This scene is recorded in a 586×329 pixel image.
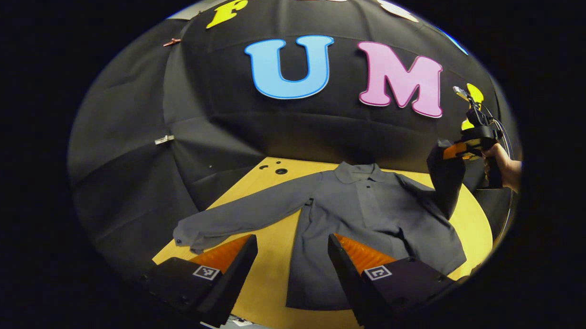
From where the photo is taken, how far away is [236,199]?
0.465 meters

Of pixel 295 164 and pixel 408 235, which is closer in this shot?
pixel 408 235

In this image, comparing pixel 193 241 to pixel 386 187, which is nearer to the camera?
pixel 193 241

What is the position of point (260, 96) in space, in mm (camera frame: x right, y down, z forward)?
(-131, -315, 551)

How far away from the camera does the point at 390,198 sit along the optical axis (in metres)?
0.441

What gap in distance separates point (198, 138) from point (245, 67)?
0.454 meters

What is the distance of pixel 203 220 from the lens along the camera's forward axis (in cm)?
34.8

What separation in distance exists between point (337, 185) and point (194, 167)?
0.698 meters

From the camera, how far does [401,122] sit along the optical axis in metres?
0.453

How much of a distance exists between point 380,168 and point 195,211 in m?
0.979

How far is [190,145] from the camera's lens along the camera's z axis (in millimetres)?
640

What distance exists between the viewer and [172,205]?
1.845 feet

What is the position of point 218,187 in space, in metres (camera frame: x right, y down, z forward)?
(-0.425, 0.150, 0.787)

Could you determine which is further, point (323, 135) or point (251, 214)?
point (323, 135)

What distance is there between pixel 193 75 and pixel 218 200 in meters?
0.700

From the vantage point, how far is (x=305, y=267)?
248 millimetres

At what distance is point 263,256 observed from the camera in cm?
28.0

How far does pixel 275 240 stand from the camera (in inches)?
12.93

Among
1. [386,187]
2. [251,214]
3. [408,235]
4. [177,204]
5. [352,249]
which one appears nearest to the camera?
[352,249]

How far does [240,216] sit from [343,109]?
20.97 inches

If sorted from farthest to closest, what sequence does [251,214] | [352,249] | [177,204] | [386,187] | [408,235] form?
[177,204], [386,187], [251,214], [408,235], [352,249]

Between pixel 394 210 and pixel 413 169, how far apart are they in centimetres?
34.9

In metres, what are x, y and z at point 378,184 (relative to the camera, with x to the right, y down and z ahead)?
(0.334, 0.087, 0.525)
